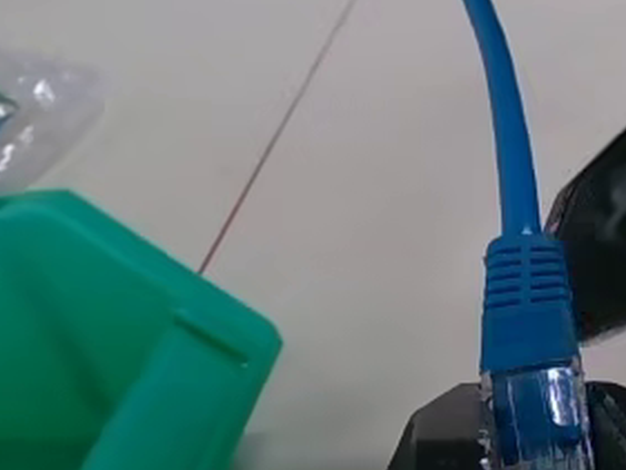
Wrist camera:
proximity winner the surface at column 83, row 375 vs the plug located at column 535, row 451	The plug located at column 535, row 451
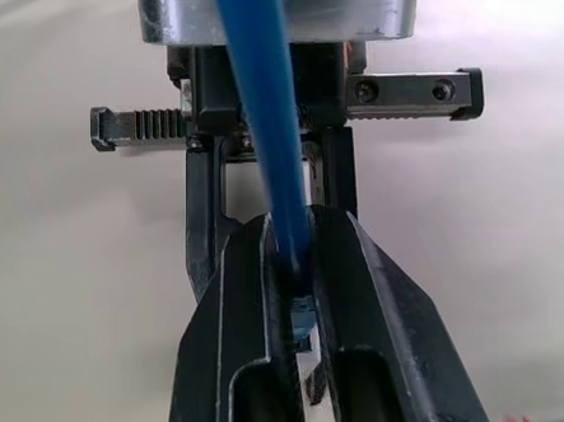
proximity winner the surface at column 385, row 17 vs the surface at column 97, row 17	The surface at column 385, row 17
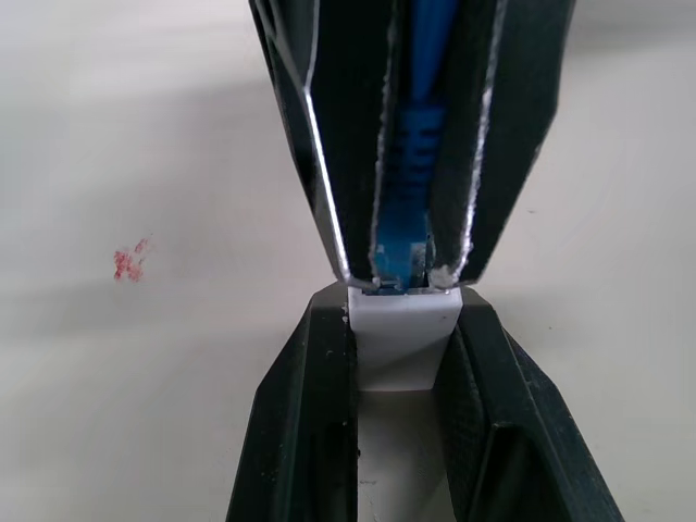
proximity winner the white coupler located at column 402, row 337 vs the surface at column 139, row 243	The white coupler located at column 402, row 337
